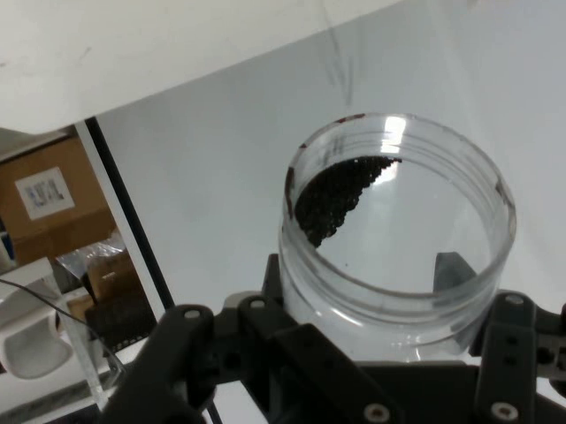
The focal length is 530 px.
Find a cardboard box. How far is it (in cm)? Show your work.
Pixel: (52, 202)
Endpoints: (32, 152), (69, 251)
Apparent size = sqrt((69 - 32)^2 + (251 - 152)^2) = 106 px
Real size ≈ 22.4 cm
Depth = focal length * real size / apparent size = 530 * 22.4 / 106 = 112.0 cm
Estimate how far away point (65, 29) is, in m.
0.39
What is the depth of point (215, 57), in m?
0.63
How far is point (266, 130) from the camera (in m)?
1.04
